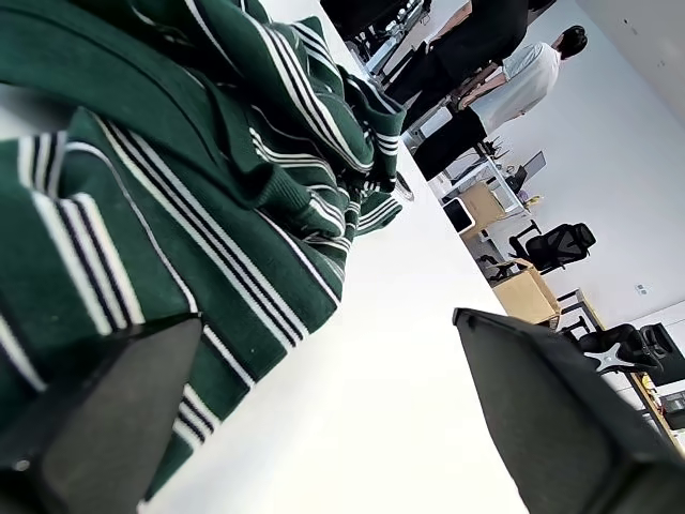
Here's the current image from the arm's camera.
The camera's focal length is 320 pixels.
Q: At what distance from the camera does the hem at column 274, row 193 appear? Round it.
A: The depth is 13 centimeters.
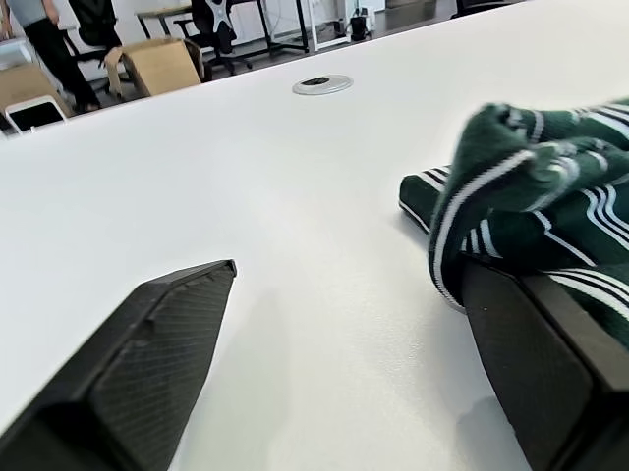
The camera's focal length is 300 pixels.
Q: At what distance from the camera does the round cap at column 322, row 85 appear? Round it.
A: The depth is 37 centimeters.
